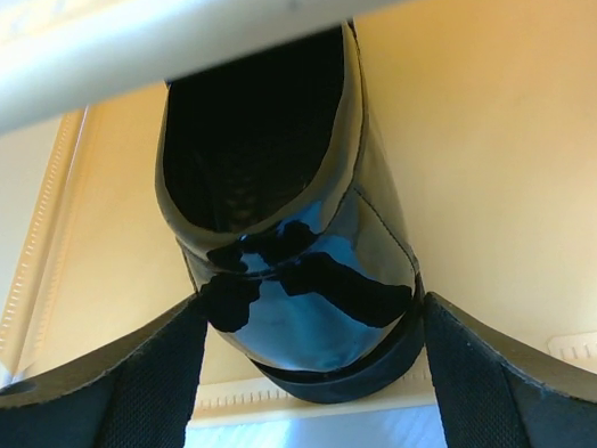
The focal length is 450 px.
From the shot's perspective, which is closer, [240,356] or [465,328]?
[465,328]

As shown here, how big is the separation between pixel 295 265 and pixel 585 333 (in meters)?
0.114

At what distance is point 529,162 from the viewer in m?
0.189

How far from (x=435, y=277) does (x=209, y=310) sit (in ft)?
0.326

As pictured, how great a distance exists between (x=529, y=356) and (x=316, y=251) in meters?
0.052

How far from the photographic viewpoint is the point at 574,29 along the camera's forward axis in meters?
0.212

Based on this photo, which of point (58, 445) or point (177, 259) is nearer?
point (58, 445)

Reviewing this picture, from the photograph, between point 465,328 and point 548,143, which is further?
point 548,143

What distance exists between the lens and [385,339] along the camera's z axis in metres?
0.142

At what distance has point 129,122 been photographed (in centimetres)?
31.4

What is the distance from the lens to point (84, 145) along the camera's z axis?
1.054 ft

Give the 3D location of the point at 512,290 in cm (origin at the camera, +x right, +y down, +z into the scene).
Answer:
(8.3, 2.6, 16.7)

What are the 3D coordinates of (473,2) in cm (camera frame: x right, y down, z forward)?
(9.7, -12.2, 24.5)

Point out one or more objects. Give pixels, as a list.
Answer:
- shelf [185,35]

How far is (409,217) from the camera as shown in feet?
0.652

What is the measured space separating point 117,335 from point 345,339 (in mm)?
148

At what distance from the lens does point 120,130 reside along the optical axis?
1.030 feet

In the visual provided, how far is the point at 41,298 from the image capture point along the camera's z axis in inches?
10.34
